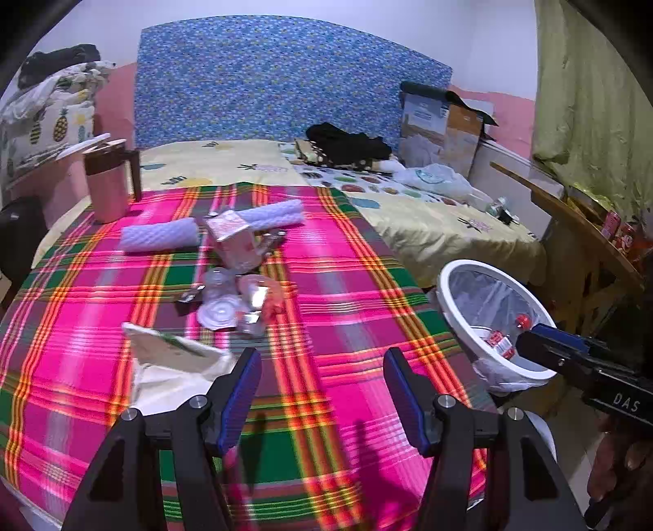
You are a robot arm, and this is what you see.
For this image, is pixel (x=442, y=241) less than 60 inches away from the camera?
yes

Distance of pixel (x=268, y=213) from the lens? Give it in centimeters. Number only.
32.6

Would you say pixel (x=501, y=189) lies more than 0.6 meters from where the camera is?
yes

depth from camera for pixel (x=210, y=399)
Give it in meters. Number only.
0.074

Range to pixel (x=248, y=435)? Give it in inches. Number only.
5.5

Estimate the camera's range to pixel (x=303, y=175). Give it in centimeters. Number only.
84.9

